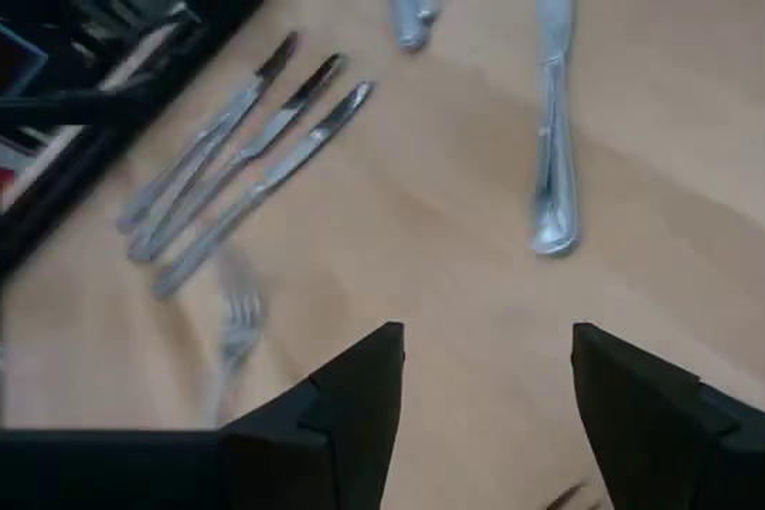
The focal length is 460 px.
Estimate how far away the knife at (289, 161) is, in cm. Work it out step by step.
Physical size ≈ 21.1 cm
Edge pixels: (155, 293), (371, 82)
Size in pixels = √((371 − 155)² + (293 − 82)²) = 302 px
Depth = focal length × physical size ÷ size in pixels = 460 × 21.1 ÷ 302 = 32.1 cm
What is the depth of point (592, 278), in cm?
18.5
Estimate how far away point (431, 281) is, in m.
0.22
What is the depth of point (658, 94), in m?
0.21
